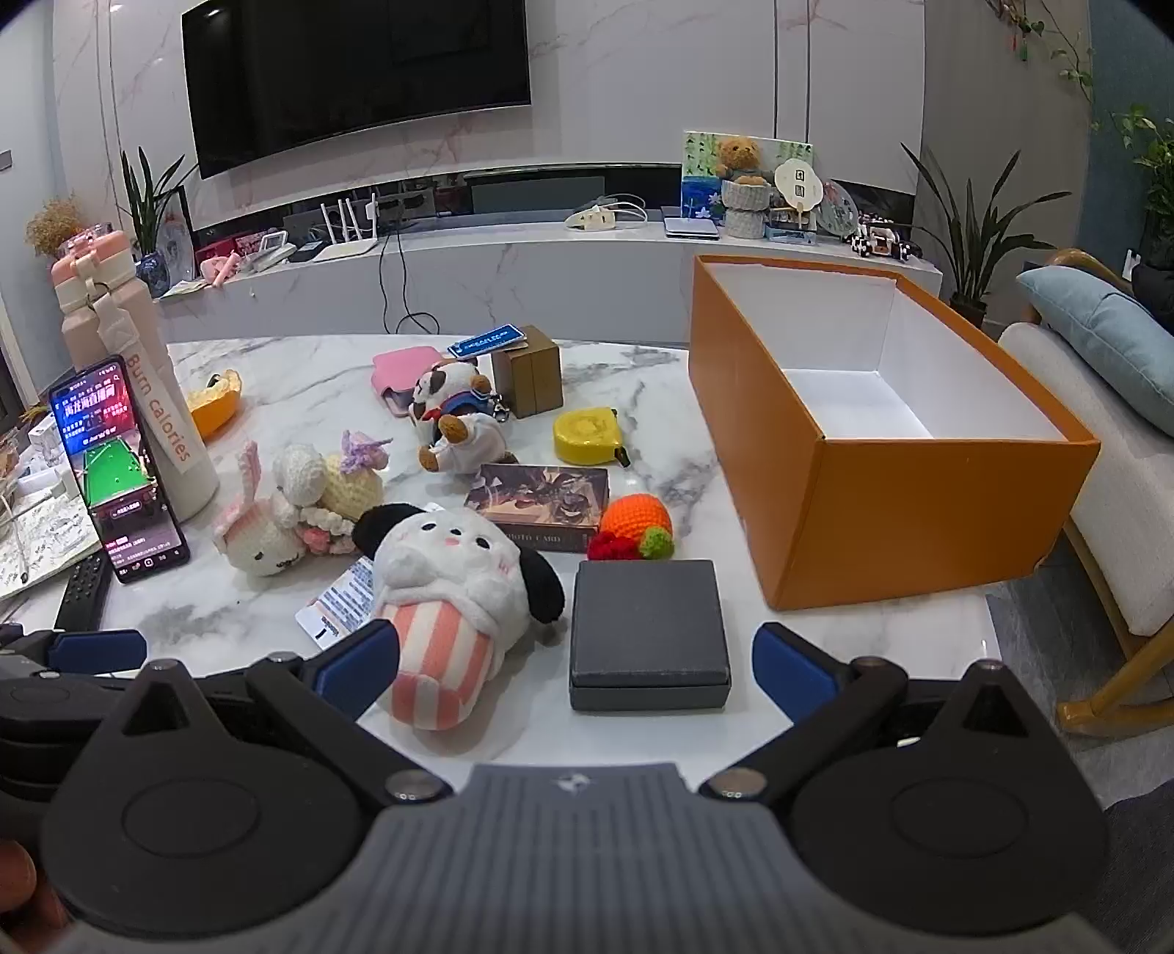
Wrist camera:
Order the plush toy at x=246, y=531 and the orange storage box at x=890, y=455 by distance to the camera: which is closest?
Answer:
Looks like the orange storage box.
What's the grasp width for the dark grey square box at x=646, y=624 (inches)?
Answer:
It's about 2.6 inches across.
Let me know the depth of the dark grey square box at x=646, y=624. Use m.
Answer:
0.239 metres, roughly.
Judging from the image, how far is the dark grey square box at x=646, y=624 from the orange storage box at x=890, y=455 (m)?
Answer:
Just about 0.133 metres.
